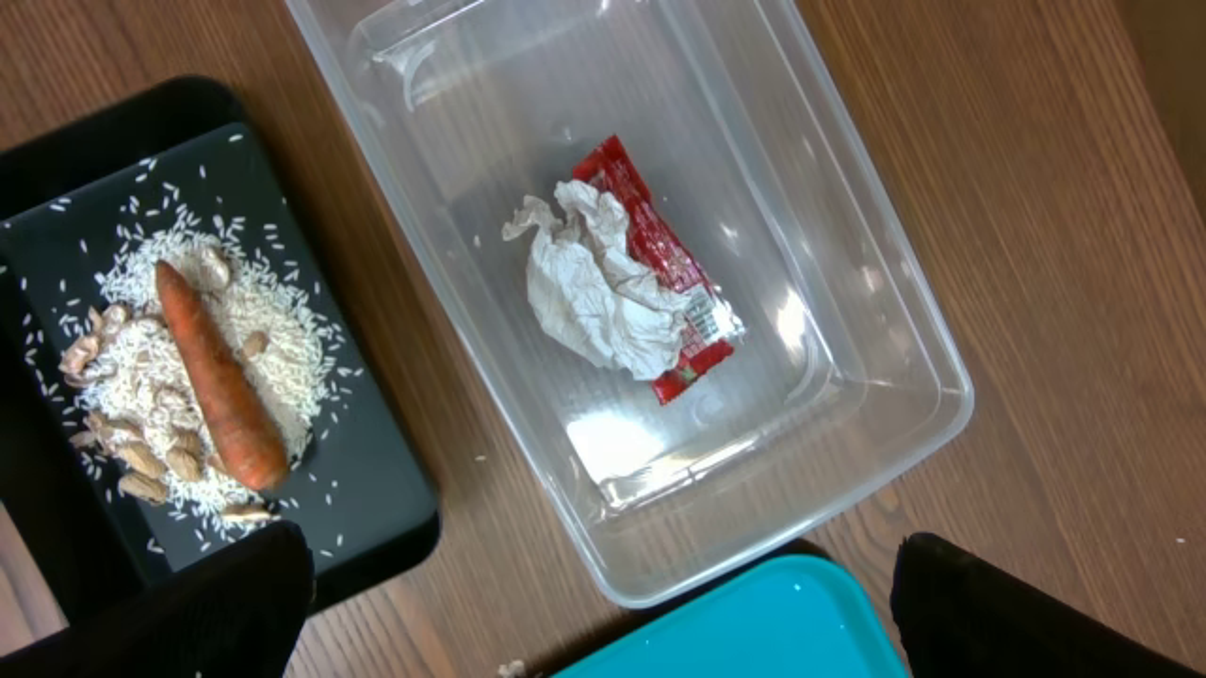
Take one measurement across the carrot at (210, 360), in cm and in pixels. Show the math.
Physical size ≈ 12.9 cm
Edges: (165, 262), (269, 486)
Apparent size = sqrt((269 - 165)^2 + (486 - 262)^2) = 247 px
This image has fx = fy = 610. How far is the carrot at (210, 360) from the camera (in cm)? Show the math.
Depth = focal length * physical size / apparent size = 610 * 12.9 / 247 = 31.9 cm
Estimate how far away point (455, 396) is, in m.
0.35
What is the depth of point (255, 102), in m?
0.34
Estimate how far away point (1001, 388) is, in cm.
38.2
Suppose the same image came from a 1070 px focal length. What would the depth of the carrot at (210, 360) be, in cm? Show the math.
Depth = focal length * physical size / apparent size = 1070 * 12.9 / 247 = 55.9 cm
